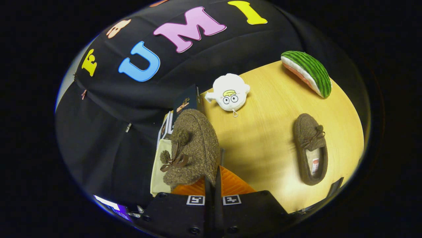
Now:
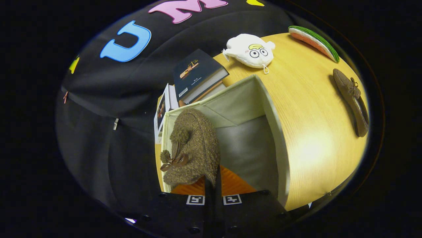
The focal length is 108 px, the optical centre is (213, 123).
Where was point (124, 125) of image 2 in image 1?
[135, 130]
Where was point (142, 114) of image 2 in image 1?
[151, 124]
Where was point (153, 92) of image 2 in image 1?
[161, 109]
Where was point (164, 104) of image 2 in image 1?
[166, 124]
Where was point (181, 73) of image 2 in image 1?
[177, 108]
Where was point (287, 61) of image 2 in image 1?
[260, 103]
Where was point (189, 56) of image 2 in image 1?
[187, 90]
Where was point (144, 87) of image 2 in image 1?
[155, 104]
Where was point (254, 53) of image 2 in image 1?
[226, 100]
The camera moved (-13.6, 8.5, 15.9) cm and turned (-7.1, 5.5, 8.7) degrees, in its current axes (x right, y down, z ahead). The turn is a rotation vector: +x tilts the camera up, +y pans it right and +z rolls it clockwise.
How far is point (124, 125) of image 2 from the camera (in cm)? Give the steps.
Match in image 1: (135, 130)
Lens distortion: too large to triangulate
Depth: about 69.8 cm
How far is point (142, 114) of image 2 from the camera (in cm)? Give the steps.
Match in image 1: (151, 124)
Lens distortion: too large to triangulate
Depth: about 78.3 cm
